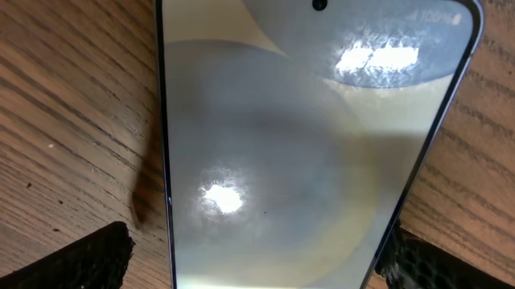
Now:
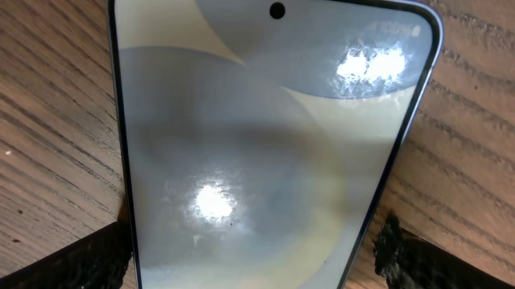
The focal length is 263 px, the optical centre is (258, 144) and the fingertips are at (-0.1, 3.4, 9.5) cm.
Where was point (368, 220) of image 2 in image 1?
[396, 207]
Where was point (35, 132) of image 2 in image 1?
[76, 125]
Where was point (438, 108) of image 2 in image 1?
[470, 95]
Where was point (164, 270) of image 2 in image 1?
[194, 257]
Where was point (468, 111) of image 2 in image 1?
[501, 97]
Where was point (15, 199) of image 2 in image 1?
[56, 190]
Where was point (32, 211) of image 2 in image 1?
[71, 201]
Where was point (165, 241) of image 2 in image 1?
[196, 229]
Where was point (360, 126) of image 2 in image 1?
[392, 114]
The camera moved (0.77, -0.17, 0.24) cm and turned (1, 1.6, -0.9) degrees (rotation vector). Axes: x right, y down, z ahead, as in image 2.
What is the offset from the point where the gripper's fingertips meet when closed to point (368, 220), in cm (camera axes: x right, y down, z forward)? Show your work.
Match in image 1: (396, 207)
Lens distortion: small
With the camera's turn undone = (396, 207) rotated by (-1, -1.6, 0.9) degrees = (386, 213)
Parallax in x = 386 - 368 = 18 px
Pixels from centre = 386 - 258 = 128 px
Depth = (focal length * move right - pixels from centre * move ahead) / parallax = (263 * 0.77 - 128 * 0.24) / 18 = (202.51 - 30.72) / 18 = 171.79 / 18 = 9.5 cm
Right of the camera = (x - centre x) * depth / focal length = (368 - 258) * 9.5 / 263 = 4.0 cm
Down from the camera = (y - centre y) * depth / focal length = (220 - 144) * 9.5 / 263 = 2.7 cm
From the fingertips = (right, down, depth) - fingertips = (4.0, 2.7, 9.5) - (-0.1, 3.4, 9.5) = (4.1, -0.7, 0.0) cm
If I closed now, would that point be between the fingertips? maybe
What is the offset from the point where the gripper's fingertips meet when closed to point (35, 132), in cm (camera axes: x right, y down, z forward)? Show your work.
Match in image 1: (76, 125)
Lens distortion: small
With the camera's turn undone = (76, 125) rotated by (-1, -1.6, 0.9) degrees = (65, 126)
Parallax in x = 65 - 35 = 30 px
Pixels from centre = 65 - 258 = -193 px
Depth = (focal length * move right - pixels from centre * move ahead) / parallax = (263 * 0.77 - (-193) * 0.24) / 30 = (202.51 - (-46.32)) / 30 = 248.83 / 30 = 8.3 cm
Right of the camera ≈ -7.2 cm
Down from the camera ≈ -0.4 cm
From the fingertips = (right, down, depth) - fingertips = (-7.2, -0.4, 8.3) - (-0.1, 3.4, 9.5) = (-7.1, -3.8, -1.2) cm
If I closed now, would that point be between the fingertips? no
